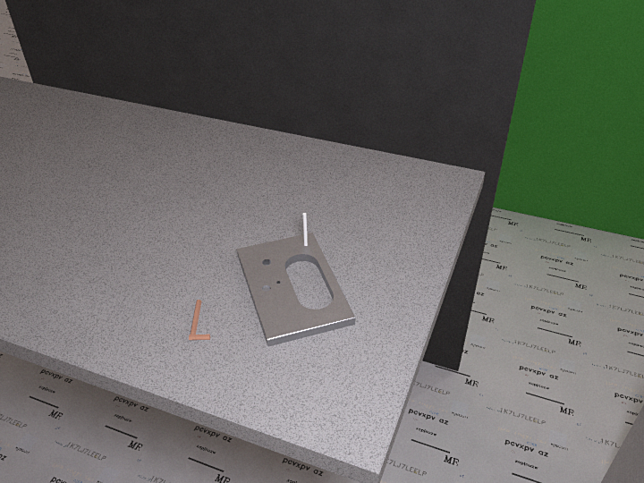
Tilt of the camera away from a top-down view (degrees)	50
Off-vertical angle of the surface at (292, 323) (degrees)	90
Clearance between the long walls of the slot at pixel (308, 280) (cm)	4.1
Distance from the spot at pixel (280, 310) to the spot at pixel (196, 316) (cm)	9.4
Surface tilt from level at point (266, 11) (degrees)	90
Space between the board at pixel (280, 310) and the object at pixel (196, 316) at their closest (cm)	5.6
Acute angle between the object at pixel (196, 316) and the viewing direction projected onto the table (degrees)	1
